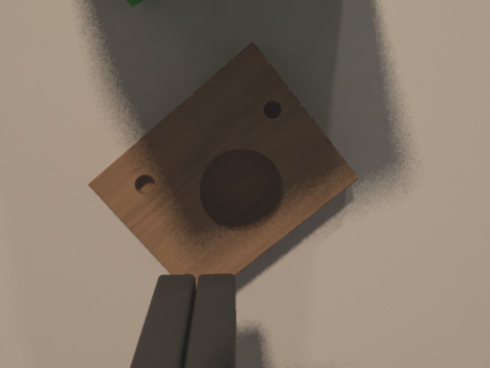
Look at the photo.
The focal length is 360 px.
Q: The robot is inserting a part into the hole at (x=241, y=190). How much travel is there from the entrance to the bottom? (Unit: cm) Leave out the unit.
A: 1
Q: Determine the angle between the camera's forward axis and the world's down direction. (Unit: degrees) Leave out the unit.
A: 10
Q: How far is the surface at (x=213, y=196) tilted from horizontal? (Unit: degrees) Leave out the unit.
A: 0
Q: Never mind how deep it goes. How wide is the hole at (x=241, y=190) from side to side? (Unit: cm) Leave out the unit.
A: 3
